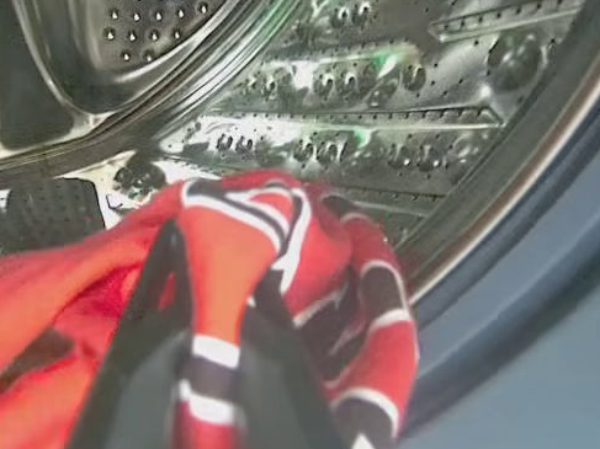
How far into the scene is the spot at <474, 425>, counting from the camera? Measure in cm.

About 18.5 cm from the camera.

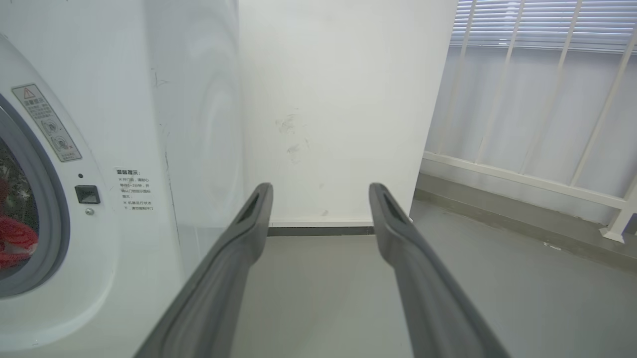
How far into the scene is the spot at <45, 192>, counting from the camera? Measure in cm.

About 27.0 cm from the camera.

